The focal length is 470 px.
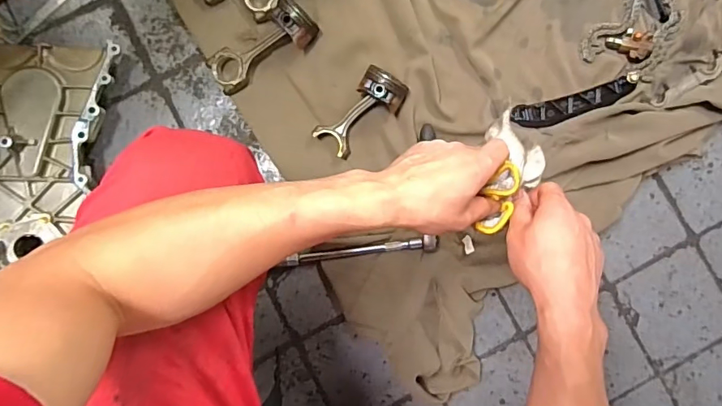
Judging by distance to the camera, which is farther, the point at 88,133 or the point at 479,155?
the point at 88,133

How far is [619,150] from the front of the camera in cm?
67.1

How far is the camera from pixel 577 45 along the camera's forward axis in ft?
2.289

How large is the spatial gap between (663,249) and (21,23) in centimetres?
104.4

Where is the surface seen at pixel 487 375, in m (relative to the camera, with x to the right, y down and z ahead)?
(0.194, 0.258, 0.708)

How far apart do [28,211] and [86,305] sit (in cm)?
52.1

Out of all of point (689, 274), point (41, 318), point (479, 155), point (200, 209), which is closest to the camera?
point (41, 318)

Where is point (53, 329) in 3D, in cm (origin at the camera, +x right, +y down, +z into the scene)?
(-16.2, 6.6, 26.6)

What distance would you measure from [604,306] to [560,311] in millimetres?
398

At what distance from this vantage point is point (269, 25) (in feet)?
2.383

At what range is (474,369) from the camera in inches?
27.29

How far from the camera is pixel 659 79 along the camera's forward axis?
26.94 inches

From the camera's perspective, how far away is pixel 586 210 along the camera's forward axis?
2.255ft

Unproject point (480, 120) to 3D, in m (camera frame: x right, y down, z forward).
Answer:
(0.189, -0.130, 0.715)

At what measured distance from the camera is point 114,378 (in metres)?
0.402

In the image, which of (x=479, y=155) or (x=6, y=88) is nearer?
(x=479, y=155)

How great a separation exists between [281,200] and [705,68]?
69.2cm

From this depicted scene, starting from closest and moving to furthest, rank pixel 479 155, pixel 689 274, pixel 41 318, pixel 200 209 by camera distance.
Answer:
pixel 41 318
pixel 200 209
pixel 479 155
pixel 689 274

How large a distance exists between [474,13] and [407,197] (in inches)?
17.71

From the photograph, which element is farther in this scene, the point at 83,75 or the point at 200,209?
the point at 83,75

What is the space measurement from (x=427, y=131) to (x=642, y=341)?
1.492 ft

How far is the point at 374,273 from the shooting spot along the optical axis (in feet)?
2.324

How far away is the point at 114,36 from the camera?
29.02 inches
